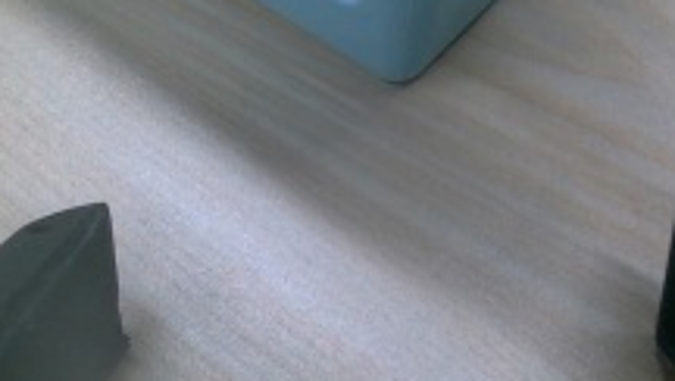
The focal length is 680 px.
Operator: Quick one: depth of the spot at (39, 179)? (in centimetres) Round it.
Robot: 11 cm
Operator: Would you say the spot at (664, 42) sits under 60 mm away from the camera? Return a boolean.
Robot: false
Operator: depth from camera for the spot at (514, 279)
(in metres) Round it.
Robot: 0.11 m
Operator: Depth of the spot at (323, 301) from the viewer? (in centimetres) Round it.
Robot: 10 cm
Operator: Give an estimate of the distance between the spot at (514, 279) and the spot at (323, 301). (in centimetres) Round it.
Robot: 3 cm
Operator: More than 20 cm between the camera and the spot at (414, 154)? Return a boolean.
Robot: false
